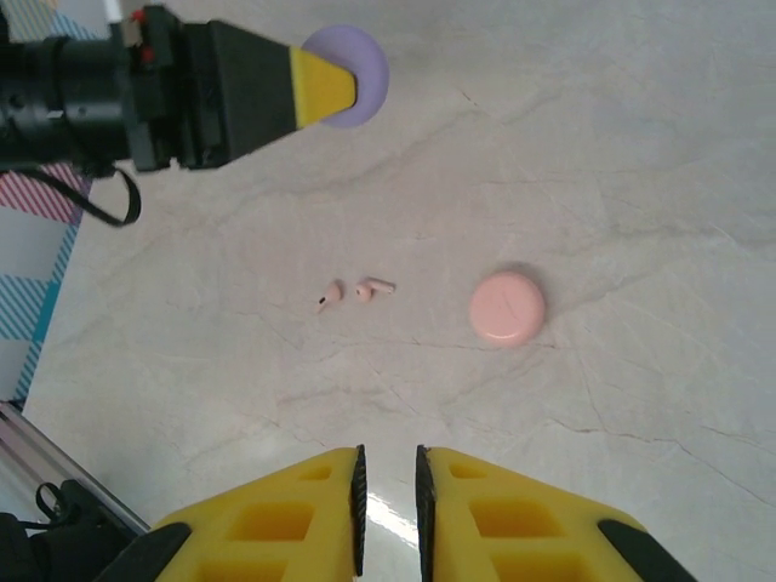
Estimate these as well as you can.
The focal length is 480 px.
### From the camera's viewpoint, would 'go right of the pink disc located at (507, 302)' be a good hint for finding the pale pink earbud located at (365, 290)?
no

### Reading across the image the way English is read, which one comes earlier, the pale pink earbud located at (365, 290) or the pink disc located at (507, 302)?
the pale pink earbud

### Suppose the purple round disc located at (343, 45) and the pale pink earbud located at (365, 290) were shifted, keeping their distances from the camera, so it looked straight through both. Which would be at the back, the pale pink earbud located at (365, 290) or the purple round disc located at (343, 45)?
the pale pink earbud

### If someone said the pale pink earbud located at (365, 290) is farther from the camera than the purple round disc located at (343, 45), would they be right or wrong?
right

